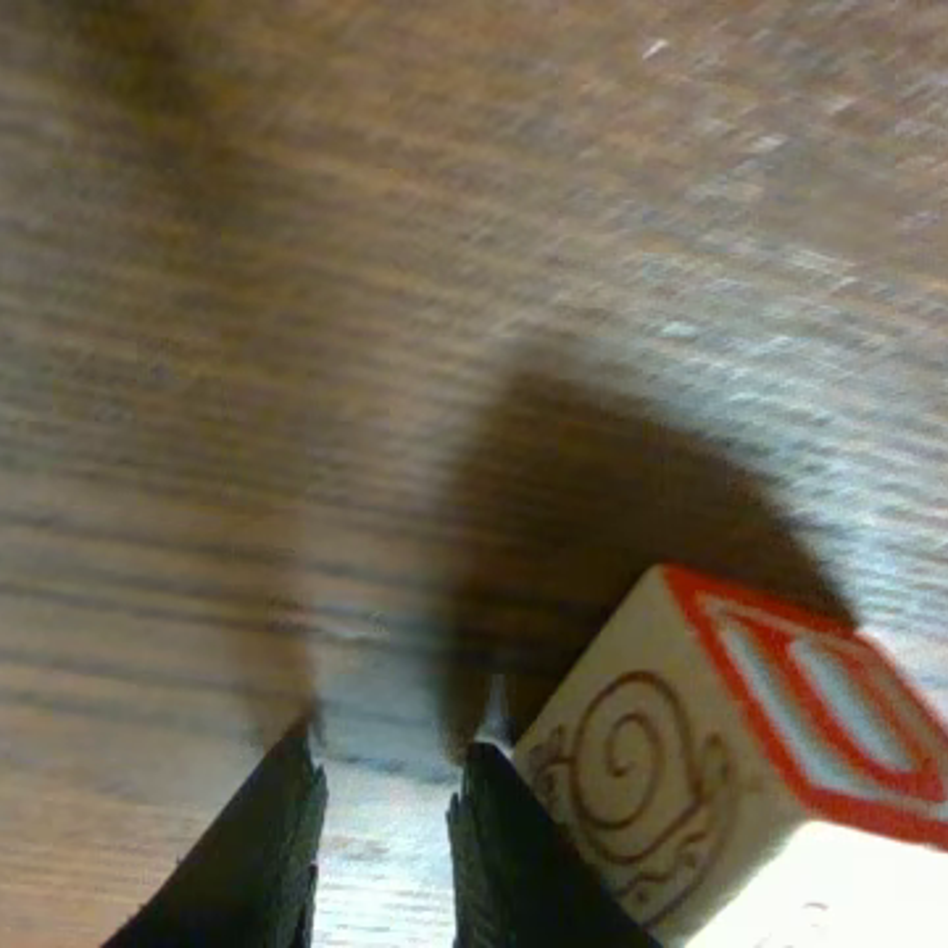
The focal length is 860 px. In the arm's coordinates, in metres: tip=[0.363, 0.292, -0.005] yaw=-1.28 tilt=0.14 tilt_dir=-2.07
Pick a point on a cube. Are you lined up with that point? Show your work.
Cube: at (786, 817)
Where the gripper would land: (378, 766)
Error right in the picture ≈ 0.029 m
Error up in the picture ≈ 0.023 m (as if seen from straight overhead; perspective puts the point's pixel below the landing spot)
Picture right, in the arm's axes = (cos(yaw), sin(yaw)) = (cos(-1.28), sin(-1.28)) = (0.287, -0.958)
Picture up, in the arm's axes = (-sin(yaw), cos(yaw)) = (0.958, 0.287)
Move = error right · picture right + error up · picture up = 0.029 · (0.287, -0.958) + 0.023 · (0.958, 0.287) = (0.030, -0.021) m
New position = tip + move = (0.363, 0.292) + (0.030, -0.021) = (0.393, 0.271) m
Distance to move = √(0.030² + (-0.021)²) = 0.037 m
Lined up (within 0.02 m)? 0.037 ≥ 0.02, so no
